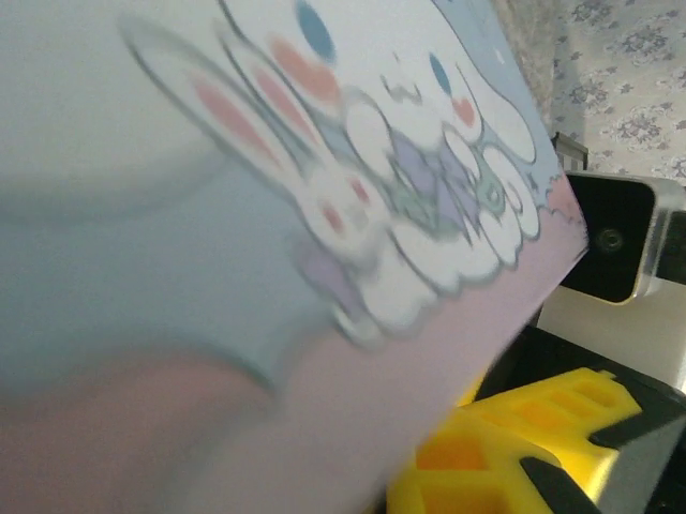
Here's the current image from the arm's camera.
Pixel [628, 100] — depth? 58.4 cm.
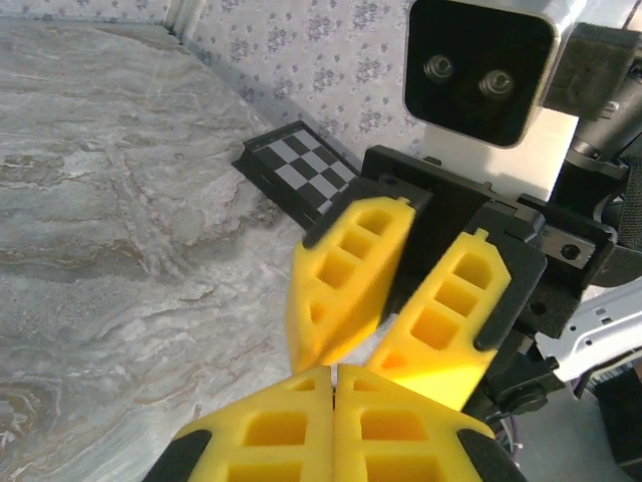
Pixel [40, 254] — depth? 33.7 cm.
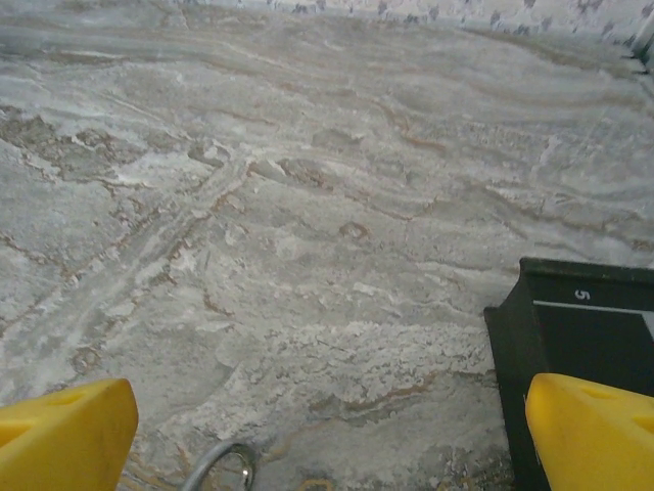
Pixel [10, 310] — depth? 17.5 cm.
